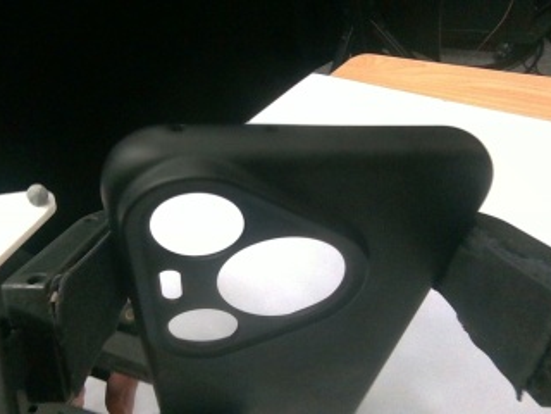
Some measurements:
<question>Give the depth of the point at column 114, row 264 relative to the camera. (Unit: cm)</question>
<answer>around 8.0 centimetres</answer>
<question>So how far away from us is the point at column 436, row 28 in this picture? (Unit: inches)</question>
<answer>around 51.8 inches</answer>
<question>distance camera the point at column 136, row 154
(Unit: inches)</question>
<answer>around 2.6 inches</answer>
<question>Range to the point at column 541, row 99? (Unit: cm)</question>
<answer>around 40.3 centimetres</answer>
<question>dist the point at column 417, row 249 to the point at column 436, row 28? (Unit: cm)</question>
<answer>around 147.0 centimetres</answer>
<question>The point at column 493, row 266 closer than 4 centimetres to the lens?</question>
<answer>no</answer>
